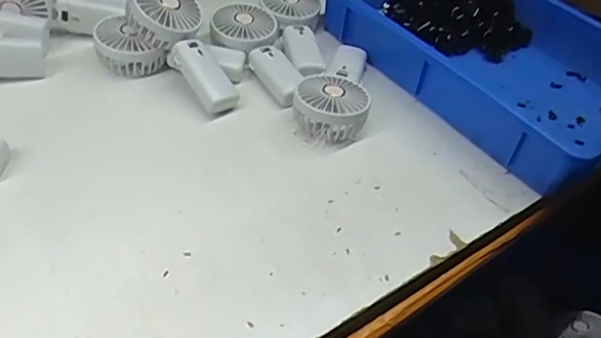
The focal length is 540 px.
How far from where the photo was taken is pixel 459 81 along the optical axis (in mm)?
640

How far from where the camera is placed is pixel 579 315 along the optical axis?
974mm

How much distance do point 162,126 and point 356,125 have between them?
0.780 ft

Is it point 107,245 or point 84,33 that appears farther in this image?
point 84,33

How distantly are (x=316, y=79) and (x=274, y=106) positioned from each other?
0.065 m

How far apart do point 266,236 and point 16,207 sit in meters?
0.246

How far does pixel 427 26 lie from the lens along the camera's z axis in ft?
2.719

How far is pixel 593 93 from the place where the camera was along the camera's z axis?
0.777 metres

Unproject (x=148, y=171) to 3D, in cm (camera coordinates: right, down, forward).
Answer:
(-16.5, 0.3, 59.1)

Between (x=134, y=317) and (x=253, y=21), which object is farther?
(x=253, y=21)

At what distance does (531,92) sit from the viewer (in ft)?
2.479

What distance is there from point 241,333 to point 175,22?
402mm

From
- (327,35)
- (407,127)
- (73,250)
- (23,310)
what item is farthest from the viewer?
(327,35)

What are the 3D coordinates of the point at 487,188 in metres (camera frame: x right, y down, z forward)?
(0.213, 0.022, 0.620)

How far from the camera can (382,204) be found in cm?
58.8

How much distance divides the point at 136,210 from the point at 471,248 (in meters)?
0.344

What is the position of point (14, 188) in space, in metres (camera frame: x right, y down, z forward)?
(-0.288, 0.019, 0.547)

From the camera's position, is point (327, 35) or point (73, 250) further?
point (327, 35)

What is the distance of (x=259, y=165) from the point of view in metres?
0.607

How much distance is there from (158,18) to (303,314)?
0.411 m

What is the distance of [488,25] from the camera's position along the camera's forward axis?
809 millimetres

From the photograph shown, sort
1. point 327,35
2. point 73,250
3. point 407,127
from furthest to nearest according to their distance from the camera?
point 327,35, point 407,127, point 73,250

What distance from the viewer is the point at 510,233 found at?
1.969 ft
